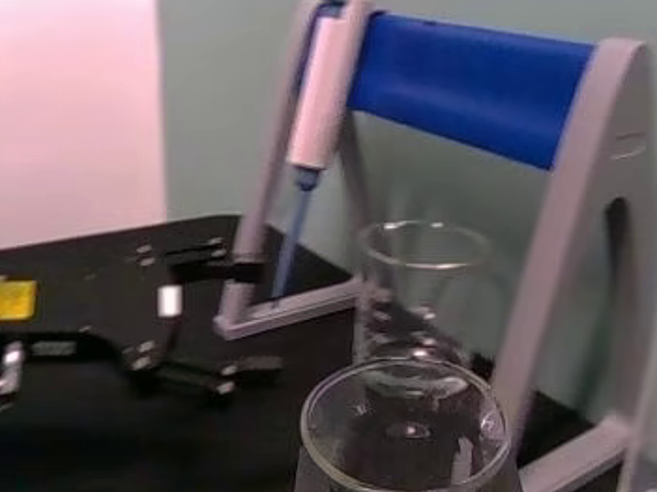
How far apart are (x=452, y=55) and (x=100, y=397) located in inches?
13.27

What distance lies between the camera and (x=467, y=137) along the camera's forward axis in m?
0.433

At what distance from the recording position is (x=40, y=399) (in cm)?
52.8

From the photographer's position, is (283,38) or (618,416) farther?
(283,38)

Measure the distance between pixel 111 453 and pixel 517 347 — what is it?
10.39 inches

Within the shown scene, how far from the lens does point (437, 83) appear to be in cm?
45.4

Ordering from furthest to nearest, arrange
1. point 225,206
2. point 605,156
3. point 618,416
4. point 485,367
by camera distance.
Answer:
point 225,206, point 485,367, point 618,416, point 605,156

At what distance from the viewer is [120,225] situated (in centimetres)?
114.5

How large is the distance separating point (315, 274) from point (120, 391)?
0.263 meters

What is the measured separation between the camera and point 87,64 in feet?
3.378

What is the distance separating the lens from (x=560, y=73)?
0.382 metres

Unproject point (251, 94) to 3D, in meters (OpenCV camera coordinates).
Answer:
(-0.089, -0.178, 0.871)

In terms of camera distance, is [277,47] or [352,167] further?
[277,47]

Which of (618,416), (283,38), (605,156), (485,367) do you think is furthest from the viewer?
(283,38)

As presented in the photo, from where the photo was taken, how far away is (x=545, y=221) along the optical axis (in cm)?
37.6

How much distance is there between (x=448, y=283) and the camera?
48.8 centimetres

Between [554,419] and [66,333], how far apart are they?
0.344m

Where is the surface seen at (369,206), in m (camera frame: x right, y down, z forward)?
(0.038, -0.036, 0.669)

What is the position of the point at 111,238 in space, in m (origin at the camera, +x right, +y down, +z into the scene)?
(-0.229, -0.008, 0.794)

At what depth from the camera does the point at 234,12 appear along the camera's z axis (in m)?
0.867

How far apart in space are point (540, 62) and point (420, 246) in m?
0.203

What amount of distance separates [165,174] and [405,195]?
578 millimetres
